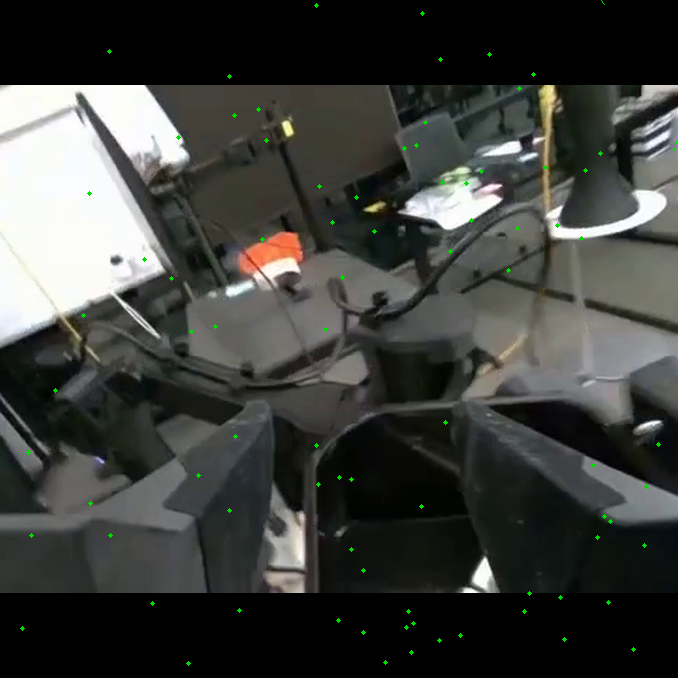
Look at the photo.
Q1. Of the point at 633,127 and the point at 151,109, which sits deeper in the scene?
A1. point at 151,109

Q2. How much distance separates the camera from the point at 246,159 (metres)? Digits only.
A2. 1.02

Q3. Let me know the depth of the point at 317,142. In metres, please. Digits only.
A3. 3.09

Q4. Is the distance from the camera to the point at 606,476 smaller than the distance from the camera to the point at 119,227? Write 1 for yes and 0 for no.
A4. 1

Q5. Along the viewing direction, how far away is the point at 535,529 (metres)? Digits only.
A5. 0.07

